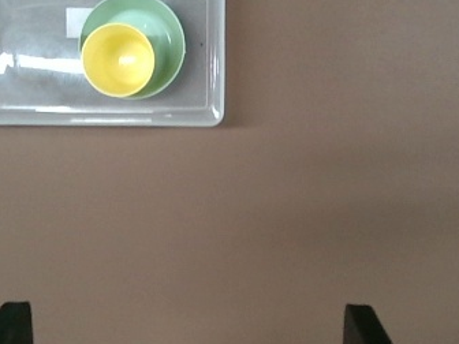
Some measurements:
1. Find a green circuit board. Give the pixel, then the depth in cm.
no green circuit board in view
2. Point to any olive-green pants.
no olive-green pants in view
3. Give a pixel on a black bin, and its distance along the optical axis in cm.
not found
